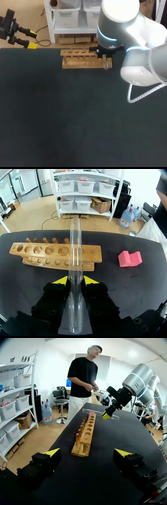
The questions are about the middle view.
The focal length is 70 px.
> How far back from the lens is the wooden rack at <54, 250>, in centimeters? Answer in JSON.
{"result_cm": 14.0}
> Along the viewing direction, how far away is point <126, 286>, in centimeters? Answer in JSON.
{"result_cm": 19.4}
> How far from the camera would you say point <25, 267> is, in centimeters? Answer in JSON.
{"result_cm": 19.3}
> Which of the test tube at <75, 273> or point <103, 214> is the shorter distance from the camera? Answer in JSON.
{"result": "test tube at <75, 273>"}
> Is point <22, 291> out past 6cm from the camera? Answer in JSON.
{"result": true}
> Taking depth into account, what's the distance between the test tube at <75, 273> and the wooden rack at <54, 250>, in centimeters? Answer in JSON.
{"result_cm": 7.1}
> distance from point <25, 267> to point <117, 235>, in centimeters? Answer in JSON.
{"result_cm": 37.7}
> Depth of point <110, 255> from the viewer, in centimeters? Answer in JSON.
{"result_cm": 24.0}
